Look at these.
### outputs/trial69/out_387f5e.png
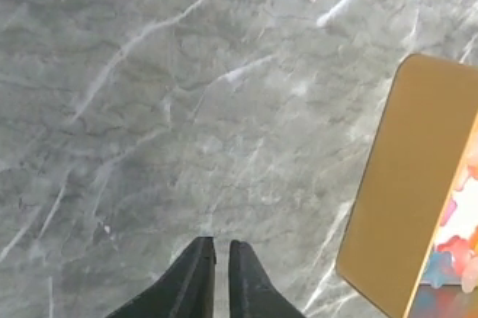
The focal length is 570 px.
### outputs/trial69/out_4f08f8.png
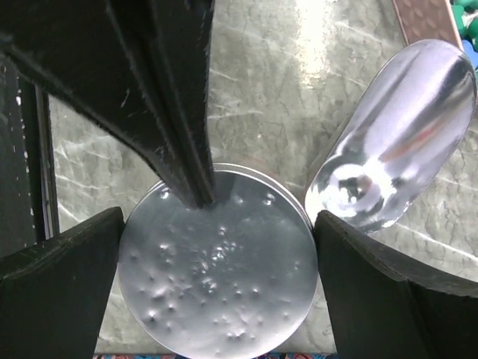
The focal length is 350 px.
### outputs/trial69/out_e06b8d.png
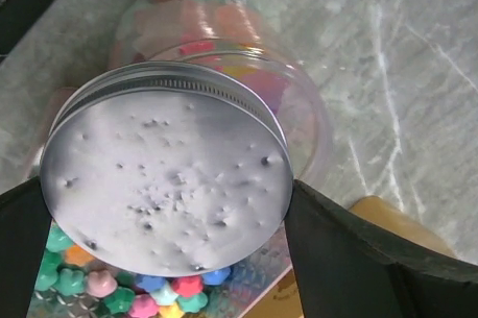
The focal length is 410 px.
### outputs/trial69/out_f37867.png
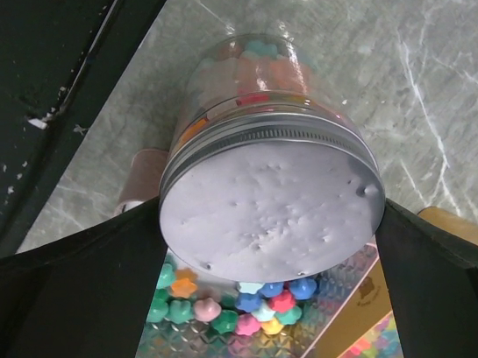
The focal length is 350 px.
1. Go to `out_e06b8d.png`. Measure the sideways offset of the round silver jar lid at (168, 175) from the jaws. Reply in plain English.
Seen from the wrist camera, the round silver jar lid at (168, 175) is offset from the fingertips by 0.1 cm to the right.
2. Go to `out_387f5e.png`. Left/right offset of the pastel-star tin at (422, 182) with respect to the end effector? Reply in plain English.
For the fingers to line up with the pastel-star tin at (422, 182), the hand should shift 7.8 cm to the right.
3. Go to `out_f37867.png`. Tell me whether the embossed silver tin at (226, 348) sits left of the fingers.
yes
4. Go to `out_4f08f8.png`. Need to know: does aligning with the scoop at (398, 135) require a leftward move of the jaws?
no
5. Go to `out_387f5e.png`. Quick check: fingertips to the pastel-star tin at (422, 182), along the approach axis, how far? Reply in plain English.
In the gripper's forward direction, the gap from the tips to the pastel-star tin at (422, 182) measures 7.0 cm.
